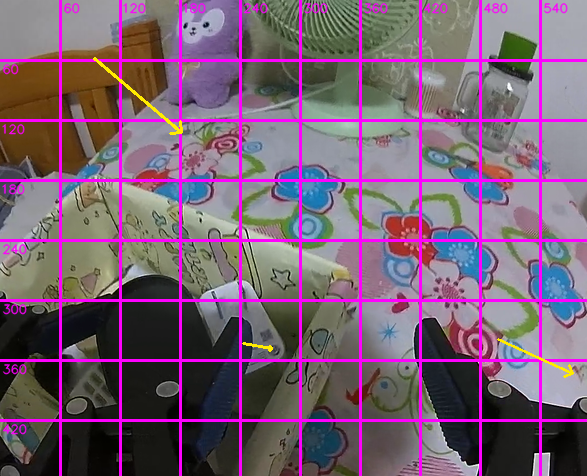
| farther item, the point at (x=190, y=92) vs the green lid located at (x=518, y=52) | The point at (x=190, y=92). |
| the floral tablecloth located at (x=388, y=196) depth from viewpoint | 33.9 centimeters. |
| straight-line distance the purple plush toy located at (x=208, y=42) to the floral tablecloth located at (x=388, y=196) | 35.9 centimeters. |
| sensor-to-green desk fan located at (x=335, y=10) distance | 27.7 centimeters. |
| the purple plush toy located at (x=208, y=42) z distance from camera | 42.5 centimeters. |
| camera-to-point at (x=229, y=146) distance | 40.6 centimeters. |
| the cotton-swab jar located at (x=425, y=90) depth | 44.1 centimeters. |
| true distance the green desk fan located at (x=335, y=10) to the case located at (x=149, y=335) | 33.0 centimeters. |
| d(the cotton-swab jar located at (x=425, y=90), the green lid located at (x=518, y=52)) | 16.1 centimeters. |
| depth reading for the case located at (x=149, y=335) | 13.7 centimeters. |
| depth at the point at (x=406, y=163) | 38.4 centimeters. |
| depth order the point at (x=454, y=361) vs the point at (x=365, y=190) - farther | The point at (x=365, y=190). |
